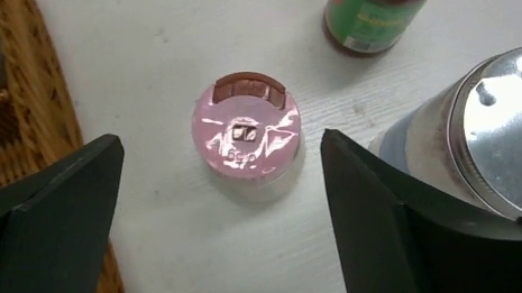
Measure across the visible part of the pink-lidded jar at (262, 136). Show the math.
Actual size ≈ 4.5 cm
Edge pixels: (193, 136), (301, 136)
Apparent size = 301 − 193 = 108 px
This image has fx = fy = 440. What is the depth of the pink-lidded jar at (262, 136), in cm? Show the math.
Depth = focal length × actual size / apparent size = 440 × 4.5 / 108 = 18.3 cm
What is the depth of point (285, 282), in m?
0.267
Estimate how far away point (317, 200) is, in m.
0.279
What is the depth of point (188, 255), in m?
0.275
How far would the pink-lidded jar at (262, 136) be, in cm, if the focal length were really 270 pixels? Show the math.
Depth = focal length × actual size / apparent size = 270 × 4.5 / 108 = 11.2 cm
